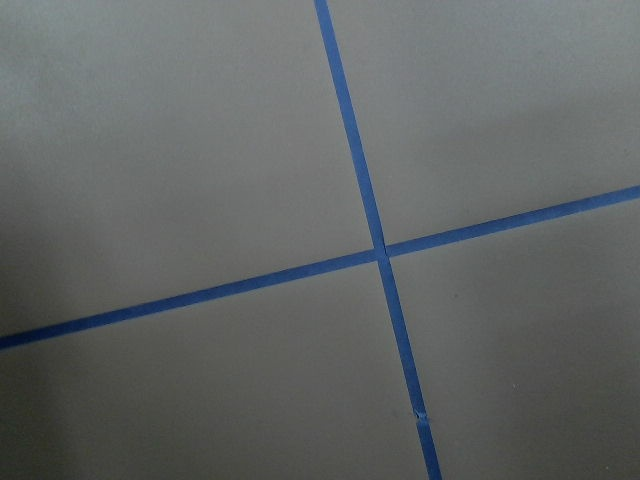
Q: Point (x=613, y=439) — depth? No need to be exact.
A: 36 centimetres
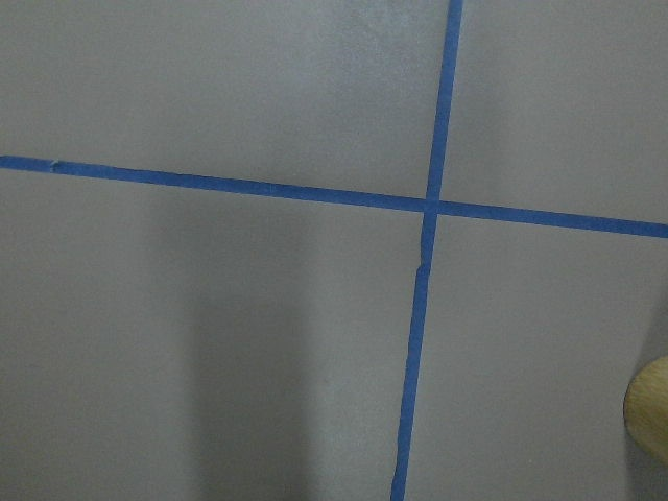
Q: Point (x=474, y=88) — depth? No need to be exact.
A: 35 centimetres
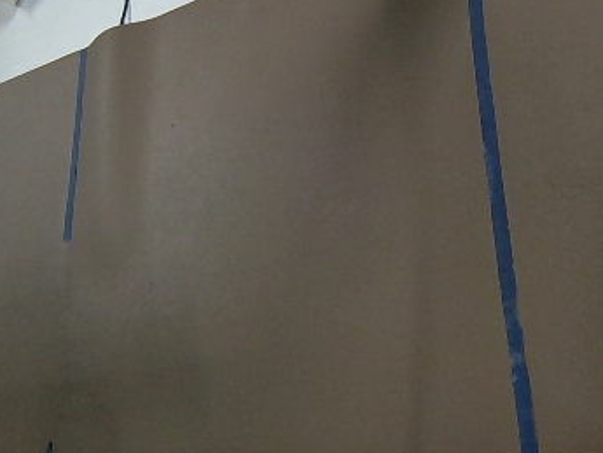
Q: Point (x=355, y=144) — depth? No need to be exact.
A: 56 centimetres
